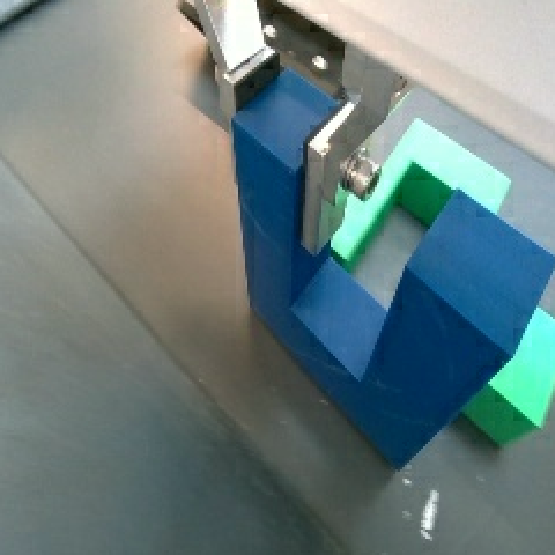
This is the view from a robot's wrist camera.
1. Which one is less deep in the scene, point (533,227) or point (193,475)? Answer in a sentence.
Point (193,475) is nearer the lens.
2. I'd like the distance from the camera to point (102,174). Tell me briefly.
248 mm.
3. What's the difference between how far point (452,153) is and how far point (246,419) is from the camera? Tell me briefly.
37 mm, approximately.
